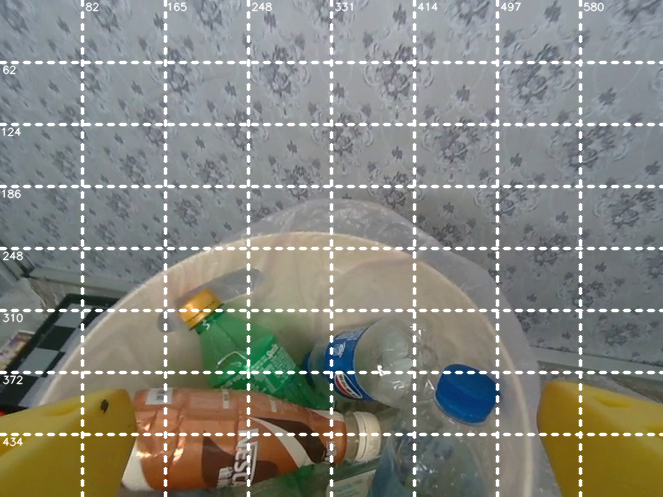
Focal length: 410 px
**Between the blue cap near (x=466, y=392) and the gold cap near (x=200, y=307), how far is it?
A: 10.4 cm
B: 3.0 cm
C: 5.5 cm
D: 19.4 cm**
D: 19.4 cm

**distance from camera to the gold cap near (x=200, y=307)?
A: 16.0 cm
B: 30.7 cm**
B: 30.7 cm

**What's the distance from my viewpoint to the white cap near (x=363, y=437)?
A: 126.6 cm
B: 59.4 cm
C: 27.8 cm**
C: 27.8 cm

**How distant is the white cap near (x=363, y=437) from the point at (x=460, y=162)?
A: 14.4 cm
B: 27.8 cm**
B: 27.8 cm

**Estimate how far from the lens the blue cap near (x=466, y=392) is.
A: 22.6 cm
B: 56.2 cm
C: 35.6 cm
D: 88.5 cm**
A: 22.6 cm

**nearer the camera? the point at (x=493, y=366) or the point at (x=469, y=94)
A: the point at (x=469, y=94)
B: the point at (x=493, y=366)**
B: the point at (x=493, y=366)

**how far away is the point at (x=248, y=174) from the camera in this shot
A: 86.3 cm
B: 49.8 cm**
B: 49.8 cm

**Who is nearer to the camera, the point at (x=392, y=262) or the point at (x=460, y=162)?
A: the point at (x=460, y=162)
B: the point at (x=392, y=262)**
B: the point at (x=392, y=262)

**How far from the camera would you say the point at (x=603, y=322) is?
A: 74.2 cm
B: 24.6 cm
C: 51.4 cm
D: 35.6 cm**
C: 51.4 cm

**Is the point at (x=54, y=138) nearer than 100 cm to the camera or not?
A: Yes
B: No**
A: Yes

